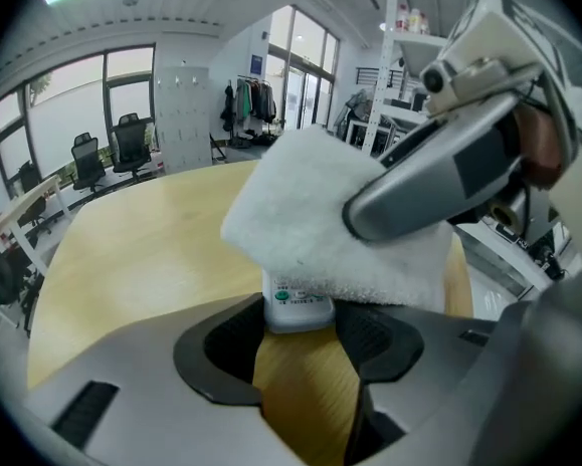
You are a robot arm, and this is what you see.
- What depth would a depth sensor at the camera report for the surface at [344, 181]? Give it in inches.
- Looks like 3.2 inches.
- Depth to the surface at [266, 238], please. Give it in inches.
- Around 3.5 inches.
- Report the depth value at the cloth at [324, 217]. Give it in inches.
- It's roughly 3.2 inches from the lens.
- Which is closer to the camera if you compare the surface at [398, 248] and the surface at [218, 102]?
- The surface at [398, 248] is the nearer one.
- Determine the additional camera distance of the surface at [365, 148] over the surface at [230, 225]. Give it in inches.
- The surface at [365, 148] is 22.4 inches farther back.
